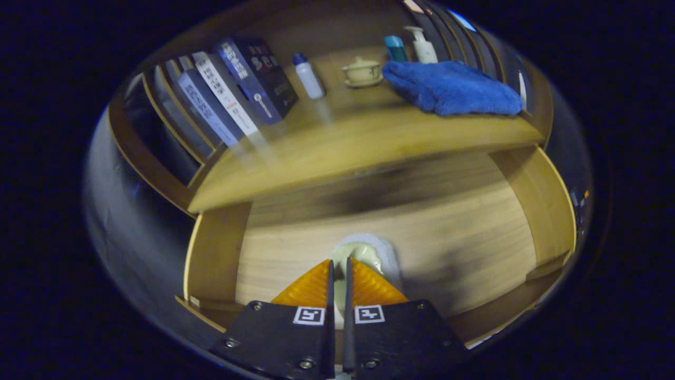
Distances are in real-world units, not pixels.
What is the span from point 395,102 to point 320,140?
0.433 feet

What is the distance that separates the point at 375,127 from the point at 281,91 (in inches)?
9.82

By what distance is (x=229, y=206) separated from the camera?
0.885 feet

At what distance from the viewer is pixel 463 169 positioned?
246 mm

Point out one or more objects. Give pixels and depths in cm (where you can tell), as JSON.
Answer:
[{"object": "open drawer", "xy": [474, 232], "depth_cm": 18.0}, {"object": "thin pale-green pouch", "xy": [364, 252]}]

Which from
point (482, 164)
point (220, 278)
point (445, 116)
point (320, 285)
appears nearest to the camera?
point (320, 285)

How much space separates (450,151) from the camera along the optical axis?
0.415ft

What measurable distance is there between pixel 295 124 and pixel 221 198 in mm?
167

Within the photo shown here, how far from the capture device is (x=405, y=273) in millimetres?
184

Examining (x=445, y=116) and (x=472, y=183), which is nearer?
(x=445, y=116)

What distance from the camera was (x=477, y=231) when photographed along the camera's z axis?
0.589 feet

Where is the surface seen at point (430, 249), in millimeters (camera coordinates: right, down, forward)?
(114, 77, 191)

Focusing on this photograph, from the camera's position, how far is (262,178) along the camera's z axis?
17.5 cm

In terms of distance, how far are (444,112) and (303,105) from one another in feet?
0.90

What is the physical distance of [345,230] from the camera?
0.805 feet

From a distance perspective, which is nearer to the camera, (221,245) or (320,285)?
(320,285)

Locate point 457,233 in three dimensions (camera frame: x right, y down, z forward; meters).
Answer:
(0.157, 0.056, 0.191)

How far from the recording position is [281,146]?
20.8cm
